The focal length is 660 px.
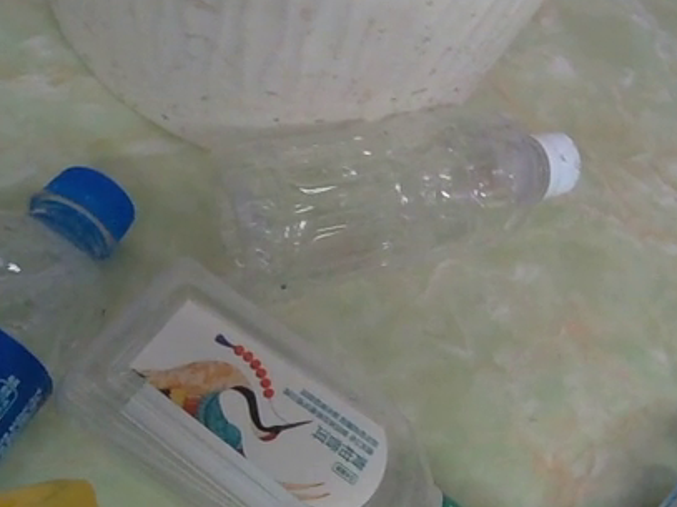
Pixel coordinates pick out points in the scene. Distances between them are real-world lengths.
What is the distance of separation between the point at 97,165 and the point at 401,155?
0.126m

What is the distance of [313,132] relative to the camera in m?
0.271

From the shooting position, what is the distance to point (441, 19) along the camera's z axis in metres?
0.223

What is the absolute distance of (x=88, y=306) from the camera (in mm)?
219

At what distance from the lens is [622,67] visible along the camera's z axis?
402mm

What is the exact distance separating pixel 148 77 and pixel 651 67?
1.043ft

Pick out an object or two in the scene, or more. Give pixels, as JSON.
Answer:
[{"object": "clear crane-label bottle", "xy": [285, 446]}, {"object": "capped clear bottle", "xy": [401, 190]}]

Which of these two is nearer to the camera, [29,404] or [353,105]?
[29,404]

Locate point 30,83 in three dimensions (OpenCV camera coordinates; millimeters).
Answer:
(-127, -71, 290)

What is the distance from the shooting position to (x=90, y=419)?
0.185 metres

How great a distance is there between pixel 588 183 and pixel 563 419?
0.137 metres

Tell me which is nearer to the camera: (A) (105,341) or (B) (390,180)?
(A) (105,341)

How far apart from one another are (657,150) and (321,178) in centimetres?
24.5

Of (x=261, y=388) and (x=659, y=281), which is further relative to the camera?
(x=659, y=281)

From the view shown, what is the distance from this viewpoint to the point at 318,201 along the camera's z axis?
23.1 centimetres

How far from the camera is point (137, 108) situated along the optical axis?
29.1 cm

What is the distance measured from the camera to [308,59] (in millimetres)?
232

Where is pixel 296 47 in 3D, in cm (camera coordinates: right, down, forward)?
(-1.4, -7.0, 22.7)
